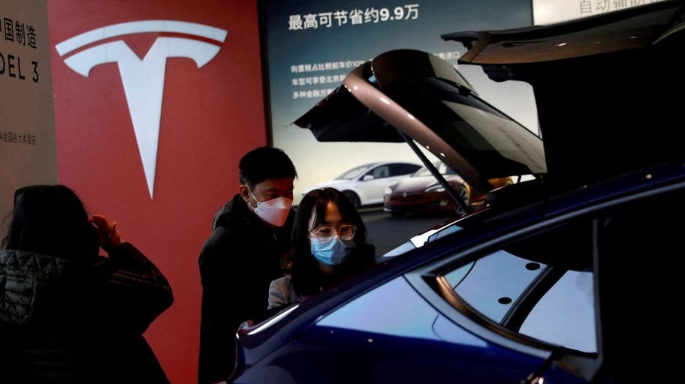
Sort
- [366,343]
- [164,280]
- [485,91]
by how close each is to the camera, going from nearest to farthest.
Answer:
[366,343] → [164,280] → [485,91]

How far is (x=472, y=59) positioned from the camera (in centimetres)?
171

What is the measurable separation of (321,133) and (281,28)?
1.89 meters

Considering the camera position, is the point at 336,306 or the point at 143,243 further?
the point at 143,243

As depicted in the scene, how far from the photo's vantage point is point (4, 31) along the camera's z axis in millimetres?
2394

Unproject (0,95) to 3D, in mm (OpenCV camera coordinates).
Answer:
(-1209, -341, 2378)

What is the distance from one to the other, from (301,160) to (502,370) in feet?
10.1

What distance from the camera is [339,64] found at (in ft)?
13.7

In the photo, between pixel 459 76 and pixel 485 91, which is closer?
pixel 459 76

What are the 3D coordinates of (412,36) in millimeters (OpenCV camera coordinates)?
(425, -943, 4067)

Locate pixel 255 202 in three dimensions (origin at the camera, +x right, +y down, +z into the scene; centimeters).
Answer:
(-34, 4, 267)

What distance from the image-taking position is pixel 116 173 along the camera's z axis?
14.9 feet

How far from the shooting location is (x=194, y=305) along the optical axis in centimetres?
448

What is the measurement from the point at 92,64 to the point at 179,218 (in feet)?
3.88

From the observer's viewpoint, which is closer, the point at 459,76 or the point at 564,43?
the point at 564,43

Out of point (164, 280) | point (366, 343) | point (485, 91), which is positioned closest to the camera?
point (366, 343)

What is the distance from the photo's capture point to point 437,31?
403cm

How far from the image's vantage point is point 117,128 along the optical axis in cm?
451

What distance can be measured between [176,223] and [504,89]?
7.48 ft

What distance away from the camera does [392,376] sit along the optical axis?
134 centimetres

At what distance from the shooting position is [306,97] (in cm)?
422

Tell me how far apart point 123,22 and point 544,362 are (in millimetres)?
3926

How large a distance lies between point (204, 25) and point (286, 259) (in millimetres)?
2436
